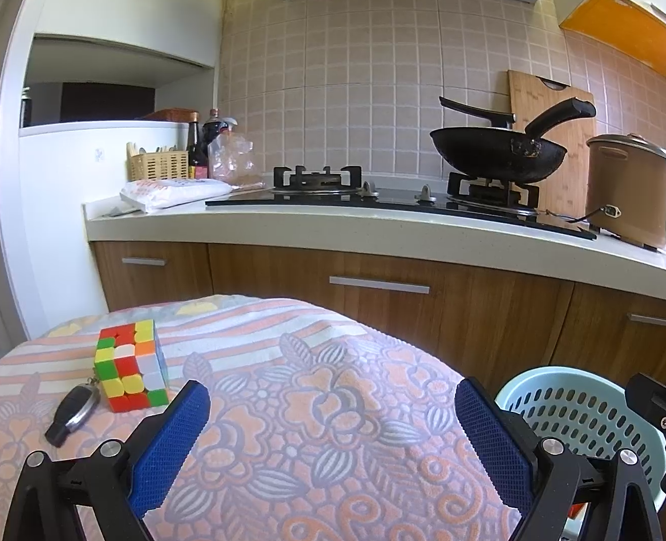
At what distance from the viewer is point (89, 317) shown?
0.322 meters

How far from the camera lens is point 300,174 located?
2.139ft

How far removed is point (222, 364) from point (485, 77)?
1.011 meters

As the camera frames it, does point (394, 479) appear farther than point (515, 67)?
No

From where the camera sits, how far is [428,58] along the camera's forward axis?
76.9cm

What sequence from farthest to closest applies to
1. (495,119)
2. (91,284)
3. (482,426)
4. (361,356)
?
(91,284)
(495,119)
(361,356)
(482,426)

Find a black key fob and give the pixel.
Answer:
[71,414]

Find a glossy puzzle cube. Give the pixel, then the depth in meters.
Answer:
(132, 366), 0.193 meters

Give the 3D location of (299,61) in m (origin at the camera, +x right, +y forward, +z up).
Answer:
(-0.111, 0.877, 0.715)

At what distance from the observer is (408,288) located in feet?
1.371

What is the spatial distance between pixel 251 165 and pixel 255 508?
39.88 inches

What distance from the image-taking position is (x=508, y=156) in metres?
0.470

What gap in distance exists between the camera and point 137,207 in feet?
1.762

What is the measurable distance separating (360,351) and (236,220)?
28.8 cm

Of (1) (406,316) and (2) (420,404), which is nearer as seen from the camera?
(2) (420,404)

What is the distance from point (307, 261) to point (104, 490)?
0.419 metres

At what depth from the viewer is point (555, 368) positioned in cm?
33.3

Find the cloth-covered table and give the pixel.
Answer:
[313,417]

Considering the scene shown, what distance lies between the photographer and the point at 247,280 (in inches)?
19.75

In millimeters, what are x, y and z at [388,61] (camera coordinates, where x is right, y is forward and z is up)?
(171, 806, 666)
